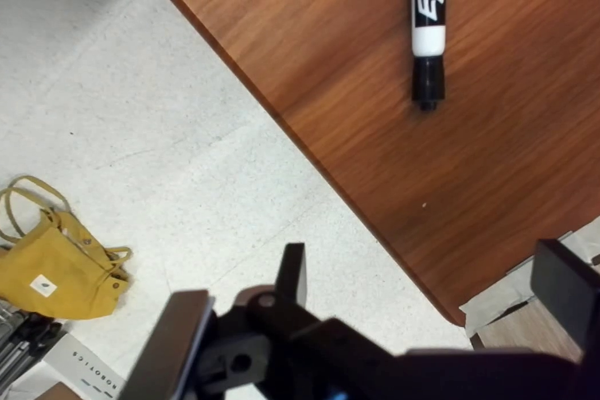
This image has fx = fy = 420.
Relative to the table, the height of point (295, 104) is 0.000 metres.
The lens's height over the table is 0.241 metres.
